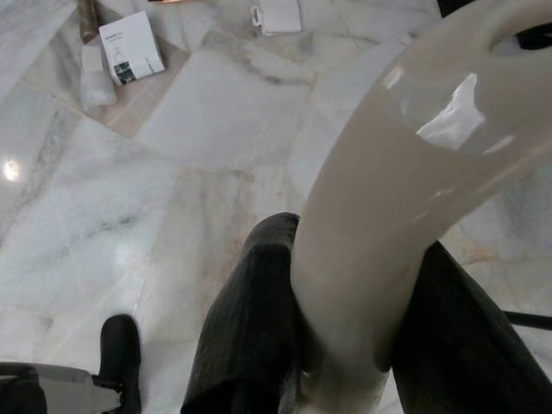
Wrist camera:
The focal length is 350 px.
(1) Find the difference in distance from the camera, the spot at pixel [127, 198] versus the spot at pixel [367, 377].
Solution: ~0.663 meters
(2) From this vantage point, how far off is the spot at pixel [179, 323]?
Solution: ~0.676 meters
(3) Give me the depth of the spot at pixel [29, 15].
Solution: ~0.827 meters
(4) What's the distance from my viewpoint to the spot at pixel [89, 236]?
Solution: ~0.720 meters
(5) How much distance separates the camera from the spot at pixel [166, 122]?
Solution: ~0.761 meters
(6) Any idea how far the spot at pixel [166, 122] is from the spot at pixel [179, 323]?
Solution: ~0.422 meters
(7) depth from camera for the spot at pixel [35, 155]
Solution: ~0.763 meters
